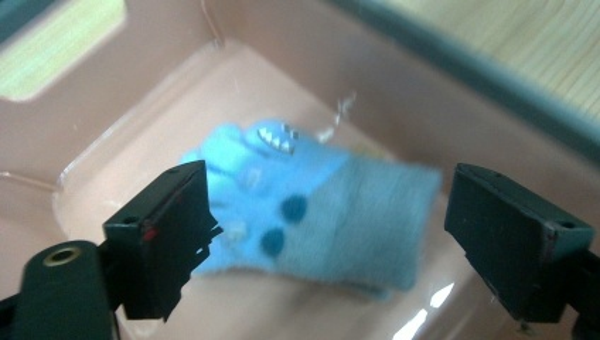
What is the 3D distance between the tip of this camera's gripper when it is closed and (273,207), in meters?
0.045

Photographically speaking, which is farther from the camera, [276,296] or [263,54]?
[263,54]

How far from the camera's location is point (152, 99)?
0.721 feet

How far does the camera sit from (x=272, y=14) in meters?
0.170

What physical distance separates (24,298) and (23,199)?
0.181 m

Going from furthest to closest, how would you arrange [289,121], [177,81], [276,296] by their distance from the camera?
[177,81] > [289,121] > [276,296]

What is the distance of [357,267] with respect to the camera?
0.443 feet

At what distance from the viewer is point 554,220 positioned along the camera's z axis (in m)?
0.064

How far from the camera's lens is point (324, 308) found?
158 millimetres

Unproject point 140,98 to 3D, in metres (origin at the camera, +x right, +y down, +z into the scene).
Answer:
(-0.113, -0.051, 0.216)

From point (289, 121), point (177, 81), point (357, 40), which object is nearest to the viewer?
point (357, 40)

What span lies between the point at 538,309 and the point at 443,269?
0.094 metres

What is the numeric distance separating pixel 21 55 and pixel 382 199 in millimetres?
331

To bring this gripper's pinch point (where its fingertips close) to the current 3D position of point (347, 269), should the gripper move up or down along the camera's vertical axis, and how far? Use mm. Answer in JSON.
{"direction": "down", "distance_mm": 36}

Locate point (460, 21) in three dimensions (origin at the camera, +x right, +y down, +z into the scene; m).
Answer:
(0.113, -0.105, 0.215)

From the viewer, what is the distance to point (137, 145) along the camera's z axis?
0.212m

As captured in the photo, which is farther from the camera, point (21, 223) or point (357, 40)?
point (21, 223)

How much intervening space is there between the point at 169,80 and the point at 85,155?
0.255 ft

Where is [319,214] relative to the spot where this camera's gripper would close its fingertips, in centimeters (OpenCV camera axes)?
(-0.1, 1.3, 2.8)

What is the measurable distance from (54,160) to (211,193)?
4.68 inches

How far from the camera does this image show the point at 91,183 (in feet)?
0.676

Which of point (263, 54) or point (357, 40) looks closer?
point (357, 40)

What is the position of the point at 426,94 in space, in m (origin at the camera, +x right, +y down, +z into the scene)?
(0.053, -0.032, 0.128)

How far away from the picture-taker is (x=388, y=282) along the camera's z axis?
13.1 cm

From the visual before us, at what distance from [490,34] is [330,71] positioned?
127mm

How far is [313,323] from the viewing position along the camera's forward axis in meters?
0.156

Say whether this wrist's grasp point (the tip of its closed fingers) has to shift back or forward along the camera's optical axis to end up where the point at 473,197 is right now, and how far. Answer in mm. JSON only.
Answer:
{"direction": "back", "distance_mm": 29}
